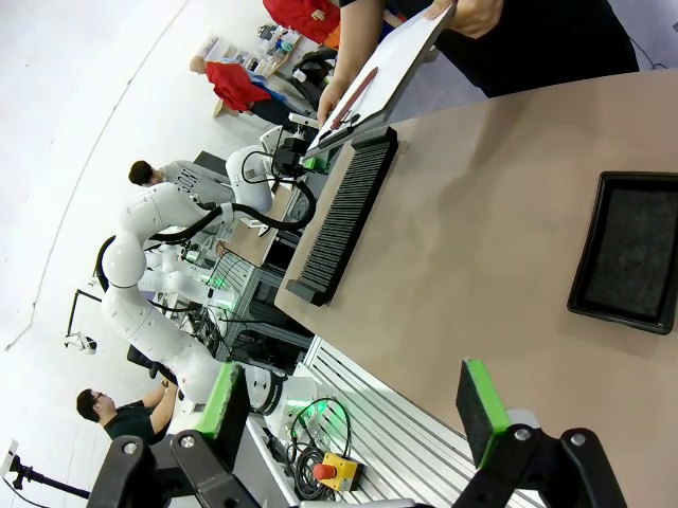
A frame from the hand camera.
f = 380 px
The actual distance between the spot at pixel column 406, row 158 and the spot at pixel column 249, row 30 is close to 16.7 feet.
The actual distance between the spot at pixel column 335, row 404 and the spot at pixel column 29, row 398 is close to 14.0 feet.
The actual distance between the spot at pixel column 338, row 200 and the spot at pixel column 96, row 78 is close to 15.9 feet.
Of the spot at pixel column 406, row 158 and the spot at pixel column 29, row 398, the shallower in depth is the spot at pixel column 406, row 158.
